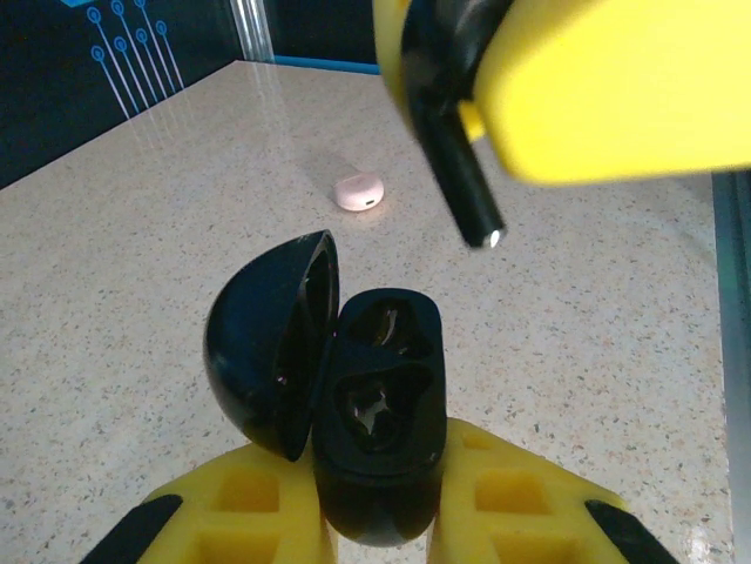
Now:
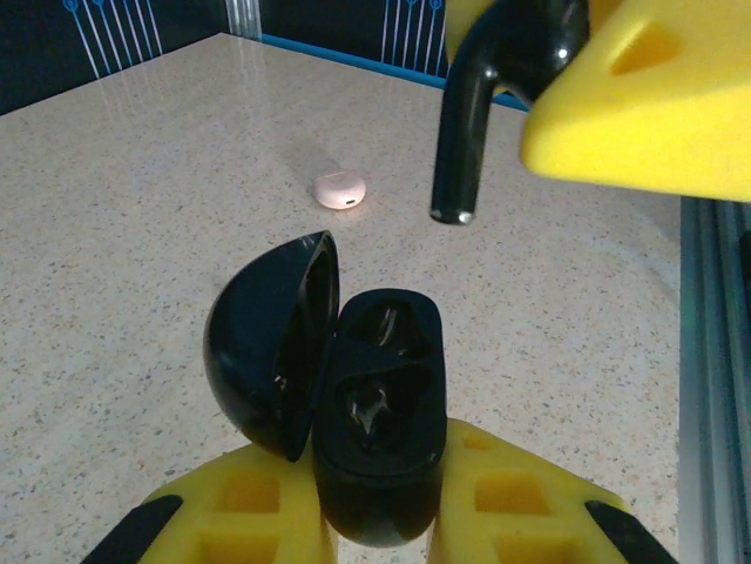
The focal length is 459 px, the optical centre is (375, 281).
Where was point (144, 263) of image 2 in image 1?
[183, 281]
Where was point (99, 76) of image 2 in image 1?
[129, 117]
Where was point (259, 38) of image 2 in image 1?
[272, 60]
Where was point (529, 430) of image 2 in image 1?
[565, 404]
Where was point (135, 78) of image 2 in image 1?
[161, 113]
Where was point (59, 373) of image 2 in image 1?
[115, 387]
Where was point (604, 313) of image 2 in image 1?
[636, 282]
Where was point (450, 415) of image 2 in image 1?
[483, 396]
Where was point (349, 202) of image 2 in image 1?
[368, 203]
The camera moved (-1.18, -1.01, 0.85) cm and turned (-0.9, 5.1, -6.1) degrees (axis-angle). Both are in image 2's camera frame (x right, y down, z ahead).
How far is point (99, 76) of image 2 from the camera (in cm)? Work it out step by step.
Match in image 1: (129, 117)
Lens distortion: small
Corrected for the turn = (129, 117) rotated by (0.9, -5.1, 6.1) degrees = (93, 71)
Parallax in x = 93 - 99 = -6 px, too small to triangulate
Estimated depth: about 59.2 cm
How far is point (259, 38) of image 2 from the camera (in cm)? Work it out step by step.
Match in image 1: (272, 60)
Lens distortion: small
Corrected for the turn = (272, 60) rotated by (0.9, -5.1, 6.1) degrees = (253, 34)
Parallax in x = 253 - 259 = -6 px, too small to triangulate
Estimated depth: about 77.3 cm
